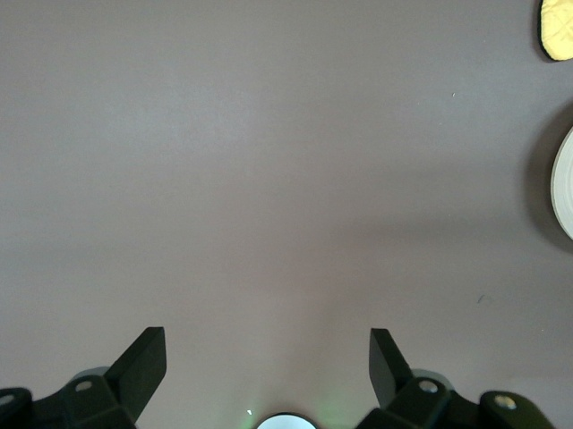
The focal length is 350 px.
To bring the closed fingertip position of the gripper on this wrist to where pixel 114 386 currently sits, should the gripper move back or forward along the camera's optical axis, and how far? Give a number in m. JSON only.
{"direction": "back", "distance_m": 0.050}

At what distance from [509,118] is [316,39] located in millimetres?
351

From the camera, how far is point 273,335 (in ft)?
2.270

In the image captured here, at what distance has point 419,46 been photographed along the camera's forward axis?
561 millimetres

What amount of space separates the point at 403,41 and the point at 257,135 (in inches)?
11.18

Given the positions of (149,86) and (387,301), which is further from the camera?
(387,301)

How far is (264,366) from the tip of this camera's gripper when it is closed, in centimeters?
59.8

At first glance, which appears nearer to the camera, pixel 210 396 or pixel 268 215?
pixel 268 215

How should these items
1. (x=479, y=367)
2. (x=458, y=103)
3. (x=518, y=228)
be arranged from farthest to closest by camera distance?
(x=479, y=367)
(x=518, y=228)
(x=458, y=103)

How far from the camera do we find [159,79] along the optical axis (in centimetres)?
59.2

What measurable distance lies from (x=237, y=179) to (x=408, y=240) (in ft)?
1.088

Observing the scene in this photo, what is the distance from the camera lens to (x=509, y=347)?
0.676 metres

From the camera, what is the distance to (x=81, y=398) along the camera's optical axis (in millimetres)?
101

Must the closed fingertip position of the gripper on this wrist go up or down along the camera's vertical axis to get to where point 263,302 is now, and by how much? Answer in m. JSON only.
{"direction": "down", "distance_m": 0.102}

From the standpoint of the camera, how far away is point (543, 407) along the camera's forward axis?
0.701 m

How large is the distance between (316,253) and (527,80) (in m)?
0.458

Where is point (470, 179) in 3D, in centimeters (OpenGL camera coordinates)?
(31.9, 6.9, -60.7)

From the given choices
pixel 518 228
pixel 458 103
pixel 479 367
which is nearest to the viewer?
pixel 458 103

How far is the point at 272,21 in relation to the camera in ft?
1.845

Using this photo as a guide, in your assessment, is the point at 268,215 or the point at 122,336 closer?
the point at 268,215

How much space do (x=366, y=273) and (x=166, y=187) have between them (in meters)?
0.403

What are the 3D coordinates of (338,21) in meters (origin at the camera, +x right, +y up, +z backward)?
(0.080, 0.319, -0.558)

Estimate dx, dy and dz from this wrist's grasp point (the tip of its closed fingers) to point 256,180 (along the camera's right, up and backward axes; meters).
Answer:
(-0.048, 0.131, -0.459)

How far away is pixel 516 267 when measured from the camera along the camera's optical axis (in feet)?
2.097

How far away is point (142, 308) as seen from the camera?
692mm

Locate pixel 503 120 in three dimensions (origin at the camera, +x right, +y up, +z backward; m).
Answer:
(0.363, 0.167, -0.582)

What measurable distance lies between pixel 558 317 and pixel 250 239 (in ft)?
1.987
